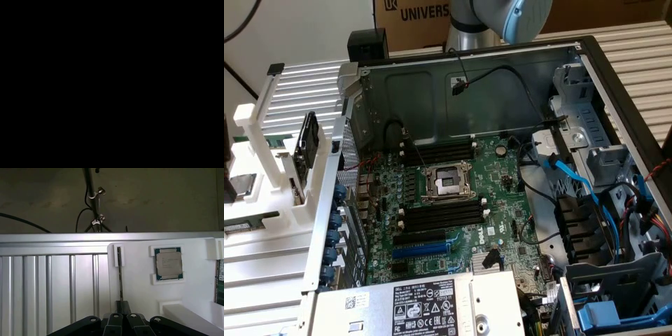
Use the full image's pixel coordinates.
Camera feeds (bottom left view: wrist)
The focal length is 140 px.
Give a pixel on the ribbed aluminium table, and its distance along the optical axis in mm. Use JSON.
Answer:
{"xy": [53, 287], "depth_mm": 229}

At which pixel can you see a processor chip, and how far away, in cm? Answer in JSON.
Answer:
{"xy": [169, 264], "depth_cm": 22.2}

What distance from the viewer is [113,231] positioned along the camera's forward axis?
3.617 ft

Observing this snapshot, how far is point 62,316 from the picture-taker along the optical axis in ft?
0.745

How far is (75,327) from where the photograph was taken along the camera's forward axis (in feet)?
0.293

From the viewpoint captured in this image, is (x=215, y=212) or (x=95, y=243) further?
(x=215, y=212)

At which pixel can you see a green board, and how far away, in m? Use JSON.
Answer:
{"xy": [220, 281], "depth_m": 0.230}

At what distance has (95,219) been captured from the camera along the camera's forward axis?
0.692 meters

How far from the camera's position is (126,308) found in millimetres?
129

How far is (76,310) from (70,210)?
39.53 inches

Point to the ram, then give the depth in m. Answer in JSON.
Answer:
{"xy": [120, 273], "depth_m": 0.224}

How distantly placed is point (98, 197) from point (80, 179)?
824 millimetres

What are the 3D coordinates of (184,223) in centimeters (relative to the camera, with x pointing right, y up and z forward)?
(60.8, 25.3, 114.5)

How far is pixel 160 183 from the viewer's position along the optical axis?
1.162 metres

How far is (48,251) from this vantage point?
231 millimetres

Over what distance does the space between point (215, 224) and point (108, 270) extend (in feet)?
4.333

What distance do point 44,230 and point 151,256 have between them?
13.87 inches

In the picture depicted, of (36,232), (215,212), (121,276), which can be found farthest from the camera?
(215,212)

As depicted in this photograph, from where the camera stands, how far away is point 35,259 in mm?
229

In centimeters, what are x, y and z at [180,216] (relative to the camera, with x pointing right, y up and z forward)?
(57.3, 30.9, 114.7)

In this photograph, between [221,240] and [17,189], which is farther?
[17,189]
